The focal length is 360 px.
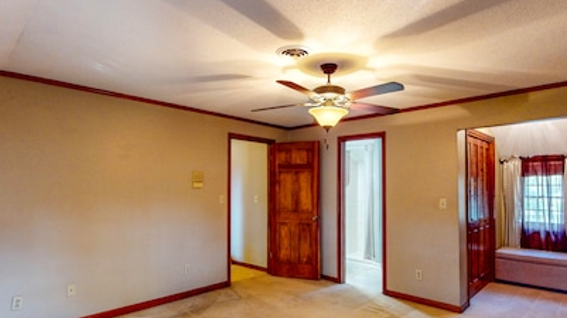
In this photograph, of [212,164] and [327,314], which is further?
[212,164]

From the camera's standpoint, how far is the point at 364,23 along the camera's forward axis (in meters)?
2.18

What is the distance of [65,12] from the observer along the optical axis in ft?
6.92

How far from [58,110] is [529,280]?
6186mm

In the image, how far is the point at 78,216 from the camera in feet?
11.8

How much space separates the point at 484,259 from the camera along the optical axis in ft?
16.0

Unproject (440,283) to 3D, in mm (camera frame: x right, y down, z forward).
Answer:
(1836, 1462, 4055)

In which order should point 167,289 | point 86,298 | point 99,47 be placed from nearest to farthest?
point 99,47 → point 86,298 → point 167,289

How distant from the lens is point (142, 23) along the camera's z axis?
7.33ft

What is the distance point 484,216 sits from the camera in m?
4.91

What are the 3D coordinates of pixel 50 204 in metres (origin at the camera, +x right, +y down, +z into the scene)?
(-2.23, 0.44, 3.41)

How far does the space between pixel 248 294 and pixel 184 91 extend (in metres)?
2.62

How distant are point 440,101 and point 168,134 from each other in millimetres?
3234

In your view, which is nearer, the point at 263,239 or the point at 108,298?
the point at 108,298

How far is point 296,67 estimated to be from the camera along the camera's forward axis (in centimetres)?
294

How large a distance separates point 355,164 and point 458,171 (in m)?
3.47

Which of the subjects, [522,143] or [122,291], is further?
[522,143]

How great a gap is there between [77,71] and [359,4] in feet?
8.31

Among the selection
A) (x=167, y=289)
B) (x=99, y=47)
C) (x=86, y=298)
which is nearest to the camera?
(x=99, y=47)

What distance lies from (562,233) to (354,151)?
372 centimetres

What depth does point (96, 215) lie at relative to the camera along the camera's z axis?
3.72m

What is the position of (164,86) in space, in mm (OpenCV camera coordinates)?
(-1189, -712, 3624)

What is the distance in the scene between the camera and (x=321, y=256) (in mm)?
5312
